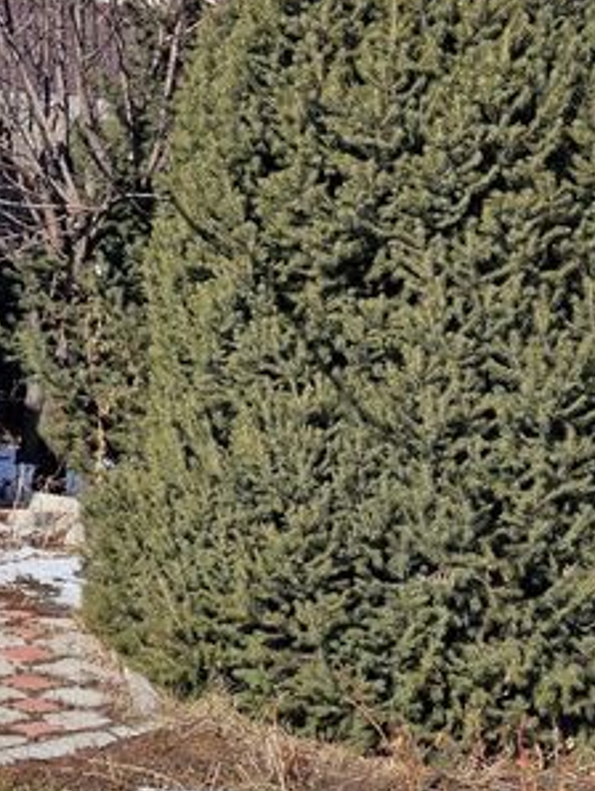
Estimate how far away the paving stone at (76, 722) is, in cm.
513.1
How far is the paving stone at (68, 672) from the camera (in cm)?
573.8
